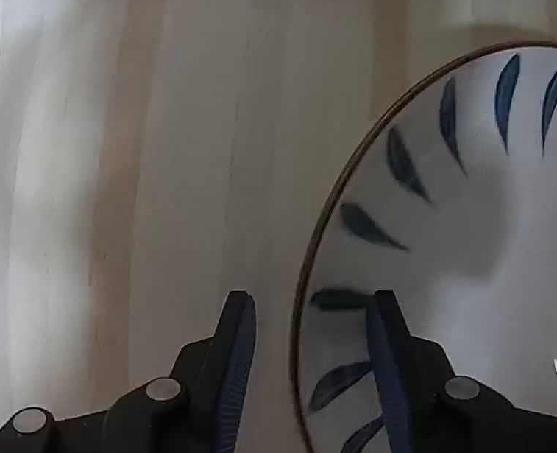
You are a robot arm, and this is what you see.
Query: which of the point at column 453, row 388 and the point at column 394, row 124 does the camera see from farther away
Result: point at column 394, row 124
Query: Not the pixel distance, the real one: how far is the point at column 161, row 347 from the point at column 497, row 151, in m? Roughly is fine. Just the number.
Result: 0.12
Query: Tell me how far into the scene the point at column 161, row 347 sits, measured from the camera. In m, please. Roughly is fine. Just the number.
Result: 0.13
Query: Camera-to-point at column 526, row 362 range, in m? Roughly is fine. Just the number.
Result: 0.14
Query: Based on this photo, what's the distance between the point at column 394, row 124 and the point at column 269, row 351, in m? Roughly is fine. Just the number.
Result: 0.07
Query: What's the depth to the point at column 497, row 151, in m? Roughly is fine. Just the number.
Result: 0.13
